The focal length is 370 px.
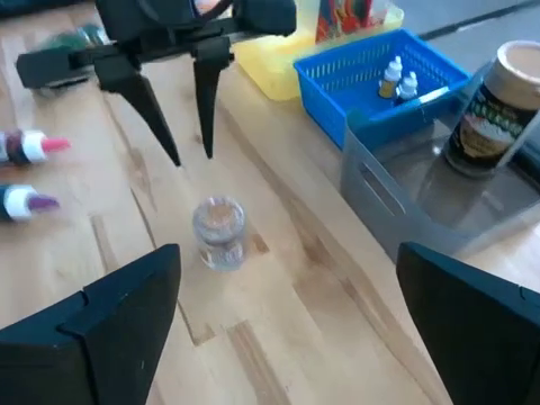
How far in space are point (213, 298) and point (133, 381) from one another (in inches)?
8.58

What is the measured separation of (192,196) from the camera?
34.9cm

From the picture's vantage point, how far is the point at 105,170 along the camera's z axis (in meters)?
0.36

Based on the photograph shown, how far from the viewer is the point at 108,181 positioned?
357mm

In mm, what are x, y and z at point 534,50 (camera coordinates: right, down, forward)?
(216, -124, 298)

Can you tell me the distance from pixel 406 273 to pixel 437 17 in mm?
2591

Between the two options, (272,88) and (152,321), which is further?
(272,88)

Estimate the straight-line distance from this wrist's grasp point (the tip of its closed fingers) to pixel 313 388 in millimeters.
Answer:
183

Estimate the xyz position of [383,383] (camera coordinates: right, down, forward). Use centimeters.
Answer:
(7.9, 12.6, 25.6)

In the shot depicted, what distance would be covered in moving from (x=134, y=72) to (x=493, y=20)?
2.62 m

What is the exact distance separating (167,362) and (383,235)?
19.6 cm

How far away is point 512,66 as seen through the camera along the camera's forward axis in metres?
0.28

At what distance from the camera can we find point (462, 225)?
0.33m

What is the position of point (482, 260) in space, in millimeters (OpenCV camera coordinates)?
(181, 49, 314)

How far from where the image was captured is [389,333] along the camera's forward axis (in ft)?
0.91

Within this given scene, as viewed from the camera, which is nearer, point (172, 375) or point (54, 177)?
point (172, 375)

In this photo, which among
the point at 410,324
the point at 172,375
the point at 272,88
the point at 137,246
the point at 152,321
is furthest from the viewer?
the point at 272,88

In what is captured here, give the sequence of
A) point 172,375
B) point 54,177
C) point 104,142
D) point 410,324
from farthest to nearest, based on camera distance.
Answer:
point 104,142
point 54,177
point 410,324
point 172,375

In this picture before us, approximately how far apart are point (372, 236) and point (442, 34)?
87.58 inches

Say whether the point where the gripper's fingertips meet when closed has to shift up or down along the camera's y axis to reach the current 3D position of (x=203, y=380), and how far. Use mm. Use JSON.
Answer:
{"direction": "down", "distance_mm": 107}

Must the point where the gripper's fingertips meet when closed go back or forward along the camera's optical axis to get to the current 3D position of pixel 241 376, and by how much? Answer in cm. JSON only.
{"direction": "forward", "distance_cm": 14.8}

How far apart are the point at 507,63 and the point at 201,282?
0.30 metres

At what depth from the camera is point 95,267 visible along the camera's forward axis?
0.30 m

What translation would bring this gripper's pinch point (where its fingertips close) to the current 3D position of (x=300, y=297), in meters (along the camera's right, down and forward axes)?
(0.016, 0.058, 0.183)

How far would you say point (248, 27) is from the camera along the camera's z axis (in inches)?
9.71

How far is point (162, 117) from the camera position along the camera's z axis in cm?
26.4

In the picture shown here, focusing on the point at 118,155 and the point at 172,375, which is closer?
the point at 172,375
